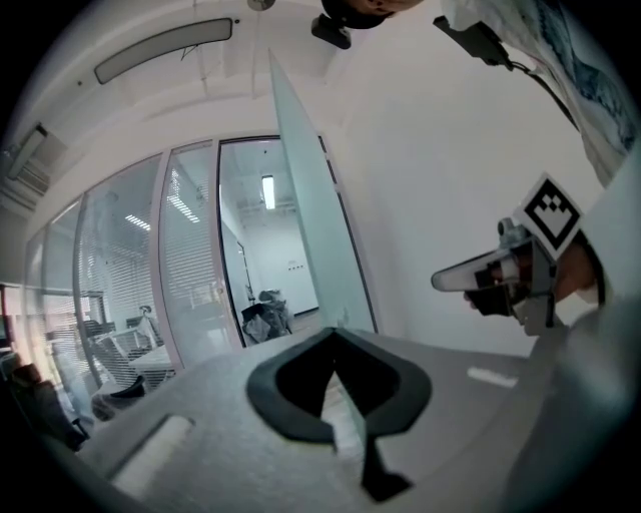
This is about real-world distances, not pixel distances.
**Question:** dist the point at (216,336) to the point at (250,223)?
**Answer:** 417.6 cm

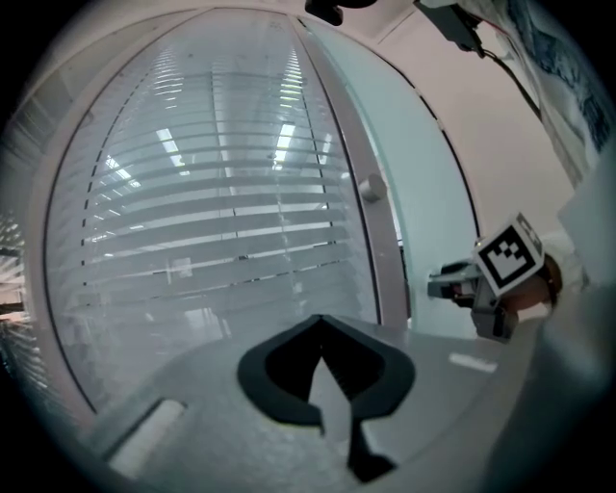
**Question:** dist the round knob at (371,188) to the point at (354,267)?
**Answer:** 9.3 cm

